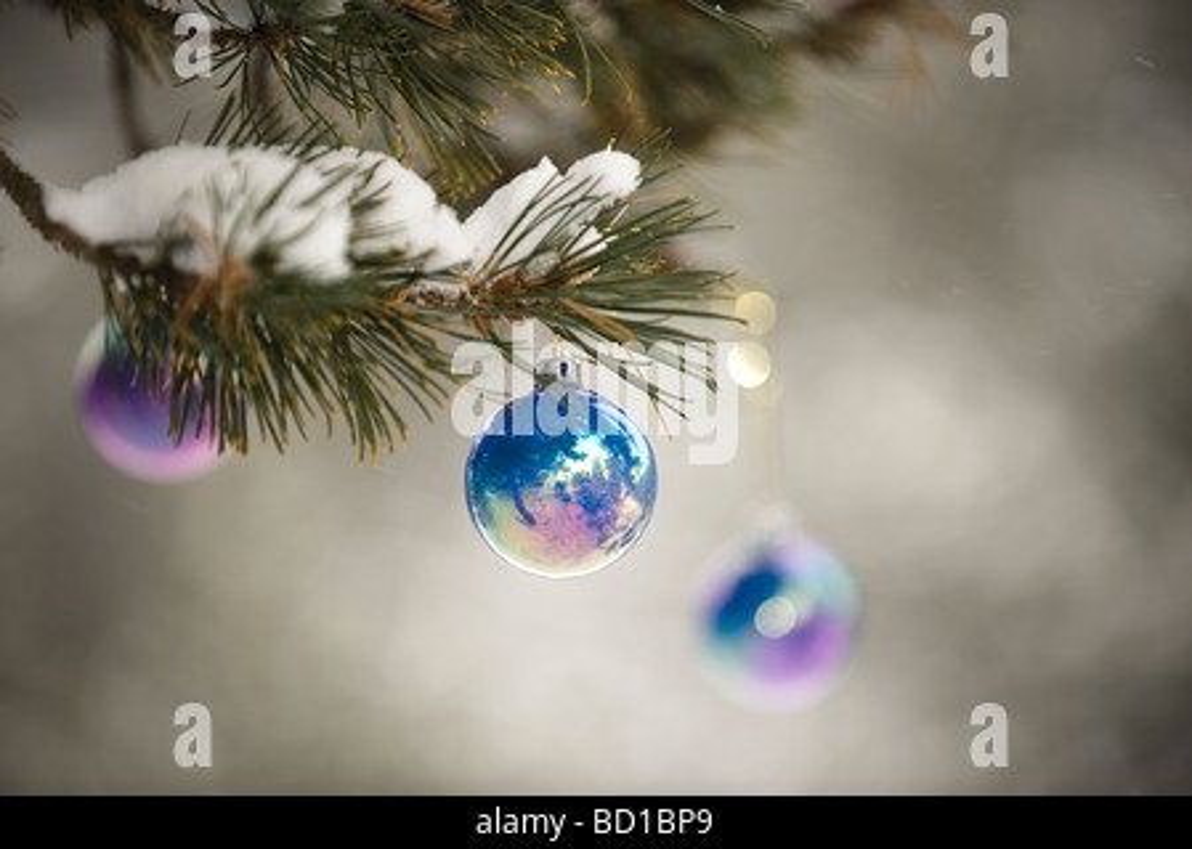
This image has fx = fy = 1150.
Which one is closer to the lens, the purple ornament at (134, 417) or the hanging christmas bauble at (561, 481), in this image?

The hanging christmas bauble sits closer.

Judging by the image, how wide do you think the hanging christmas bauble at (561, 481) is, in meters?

Around 0.059 meters, I'd say.

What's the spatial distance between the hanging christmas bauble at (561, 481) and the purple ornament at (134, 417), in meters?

approx 0.206 meters

